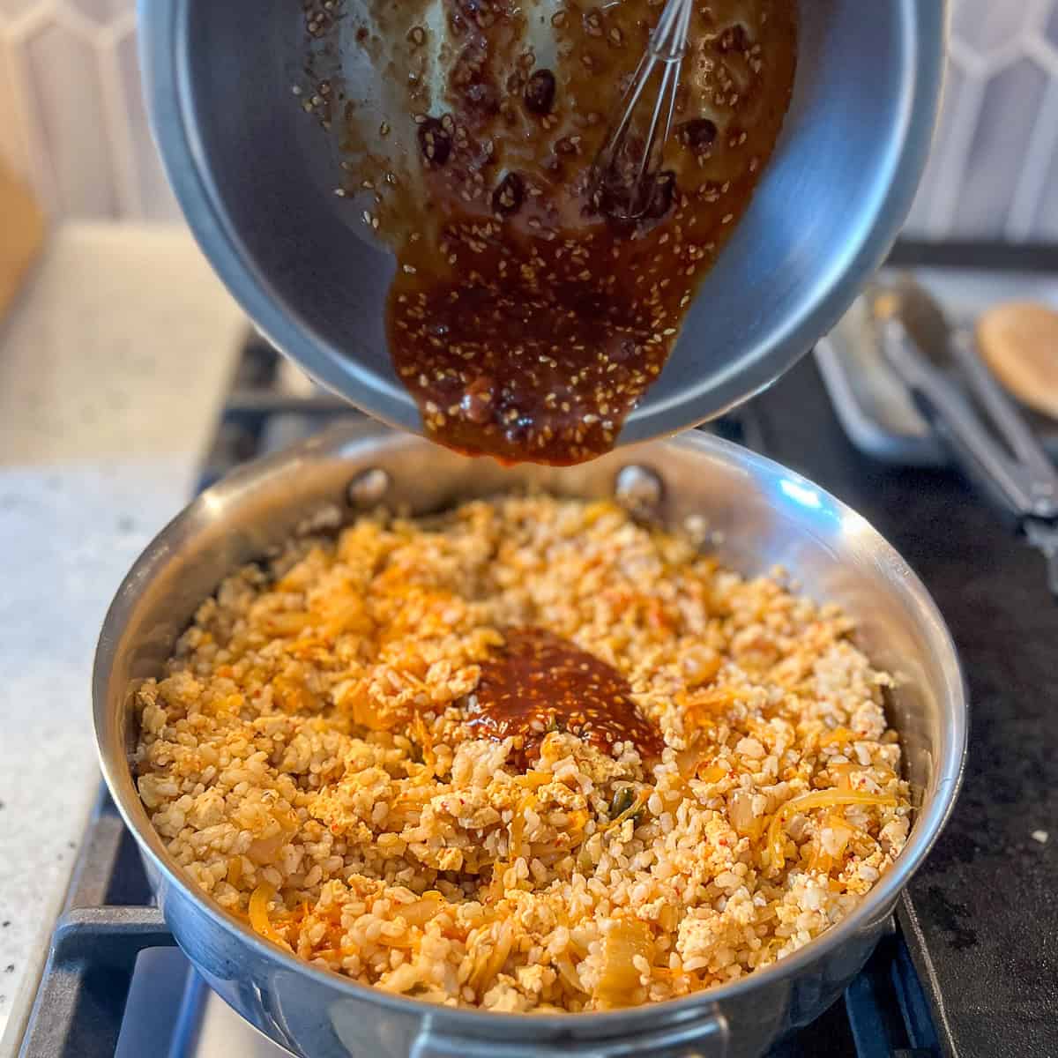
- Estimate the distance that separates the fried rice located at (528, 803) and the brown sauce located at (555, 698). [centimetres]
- 4.8 centimetres
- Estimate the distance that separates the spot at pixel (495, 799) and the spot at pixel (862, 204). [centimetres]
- 19.6 centimetres
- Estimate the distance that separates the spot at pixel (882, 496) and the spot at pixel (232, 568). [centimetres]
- 25.9 centimetres
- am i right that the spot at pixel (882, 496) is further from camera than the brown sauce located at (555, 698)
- yes
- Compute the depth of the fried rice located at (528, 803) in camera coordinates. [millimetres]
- 492 millimetres
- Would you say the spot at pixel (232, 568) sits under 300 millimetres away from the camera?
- no
